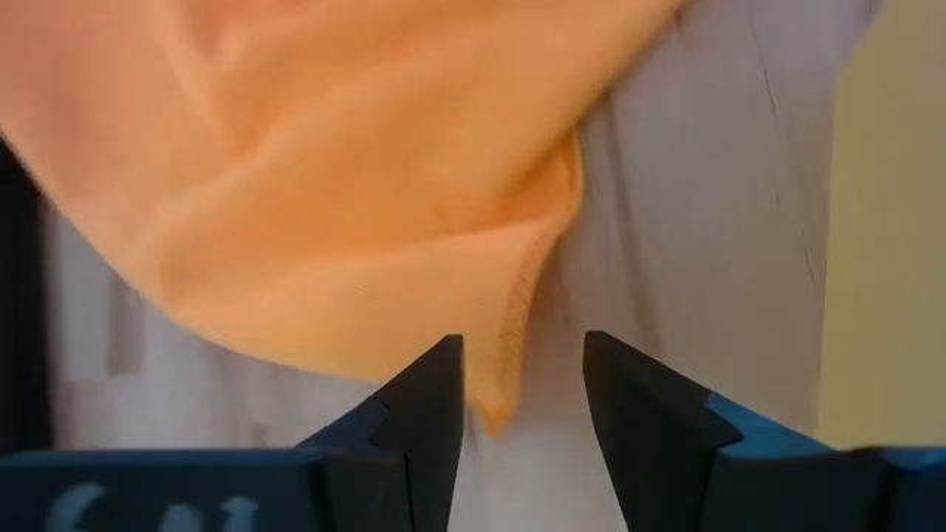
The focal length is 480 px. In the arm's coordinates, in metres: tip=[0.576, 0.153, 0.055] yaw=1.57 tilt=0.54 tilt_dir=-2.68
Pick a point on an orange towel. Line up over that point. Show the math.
Orange towel: pixel (303, 154)
Where the gripper would land: (548, 348)
Error right in the picture: about -0.083 m
Error up in the picture: about 0.068 m
Picture right, in the arm's axes = (cos(yaw), sin(yaw)) = (cos(1.57), sin(1.57)) = (0.001, 1.000)
Picture up, in the arm's axes = (-sin(yaw), cos(yaw)) = (-1.000, 0.001)
Move = error right * picture right + error up * picture up = -0.083 * (0.001, 1.000) + 0.068 * (-1.000, 0.001) = (-0.068, -0.083) m
New position = tip + move = (0.576, 0.153) + (-0.068, -0.083) = (0.508, 0.070) m
Distance to move = sqrt((-0.068)^2 + (-0.083)^2) = 0.107 m
Lined up before moving (within 0.02 m)? 0.107 >= 0.02, so no
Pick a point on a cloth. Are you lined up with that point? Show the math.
Cloth: pixel (881, 393)
Where the gripper would land: (548, 348)
Error right in the picture: about 0.094 m
Error up in the picture: about -0.013 m
Picture right, in the arm's axes = (cos(yaw), sin(yaw)) = (cos(1.57), sin(1.57)) = (0.001, 1.000)
Picture up, in the arm's axes = (-sin(yaw), cos(yaw)) = (-1.000, 0.001)
Move = error right * picture right + error up * picture up = 0.094 * (0.001, 1.000) + (-0.013) * (-1.000, 0.001) = (0.013, 0.094) m
New position = tip + move = (0.576, 0.153) + (0.013, 0.094) = (0.589, 0.247) m
Distance to move = sqrt(0.013^2 + 0.094^2) = 0.095 m
Lined up (within 0.02 m)? 0.095 >= 0.02, so no
